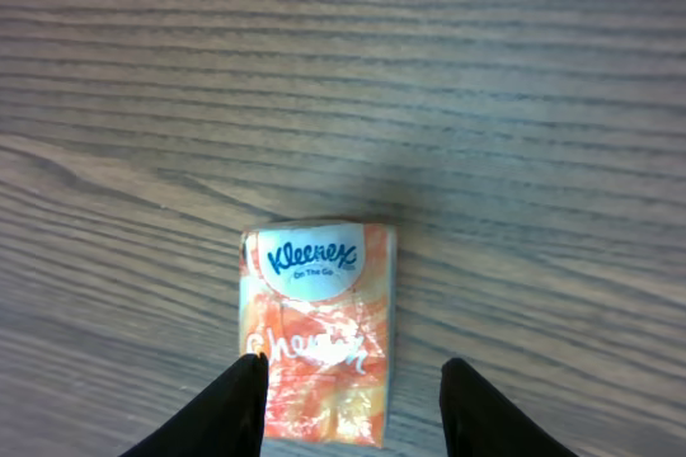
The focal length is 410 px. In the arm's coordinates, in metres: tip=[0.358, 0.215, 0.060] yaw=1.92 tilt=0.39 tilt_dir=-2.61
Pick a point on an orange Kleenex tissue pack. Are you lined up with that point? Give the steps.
Orange Kleenex tissue pack: pixel (316, 265)
Spot straight below the gripper: (366, 326)
Error right in the image ≈ -0.016 m
Error up in the image ≈ 0.020 m
Image right, in the arm's axes = (cos(yaw), sin(yaw)) = (cos(1.92), sin(1.92)) = (-0.342, 0.940)
Image up, in the arm's axes = (-sin(yaw), cos(yaw)) = (-0.940, -0.342)
Move = error right × image right + error up × image up = -0.016 × (-0.342, 0.940) + 0.020 × (-0.940, -0.342) = (-0.013, -0.022) m
Target = tip + move = (0.358, 0.215) + (-0.013, -0.022) = (0.345, 0.193) m
Distance to move = √((-0.013)² + (-0.022)²) = 0.026 m
Lined up (within 0.02 m)? 0.026 ≥ 0.02, so no
